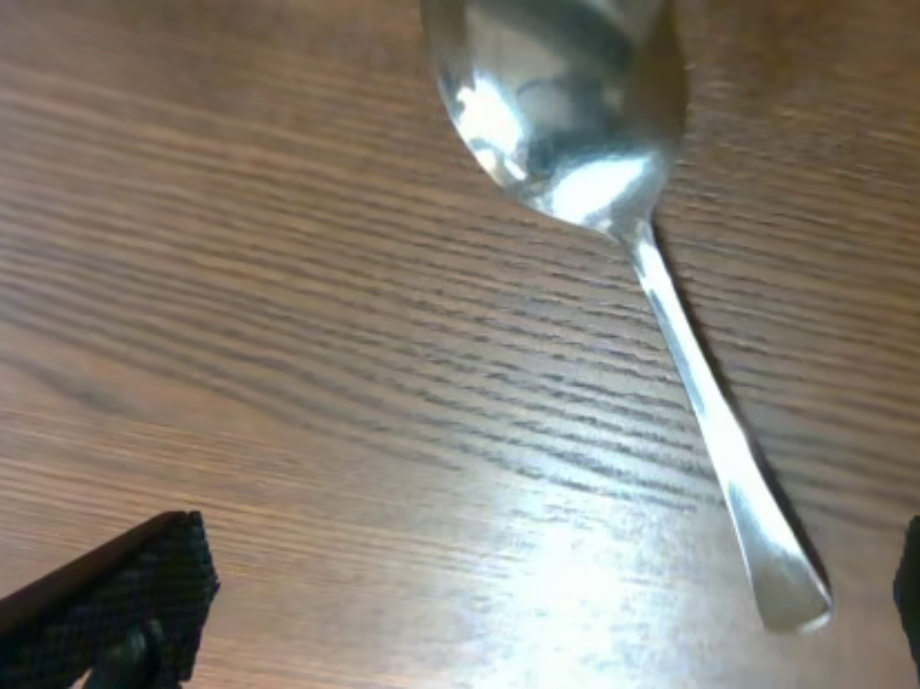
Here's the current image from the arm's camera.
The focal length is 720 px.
(1) How far above or below the gripper's pointing line does the spoon sit in the in-hand camera? No need to be exact. Don't use digits.
Solution: Up by six centimetres.
(2) Tell me the distance between the camera and the spoon. No need to be exact. Don't use digits.
Solution: Twelve centimetres.
